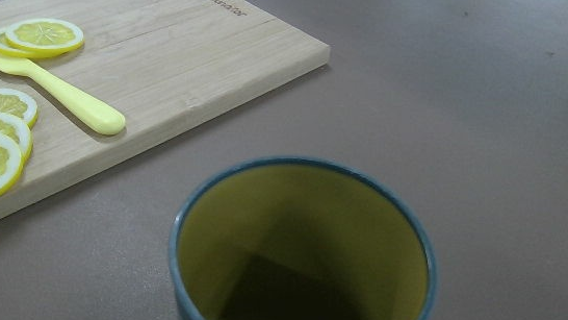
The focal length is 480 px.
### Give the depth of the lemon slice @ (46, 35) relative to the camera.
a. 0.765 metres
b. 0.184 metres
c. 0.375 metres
c

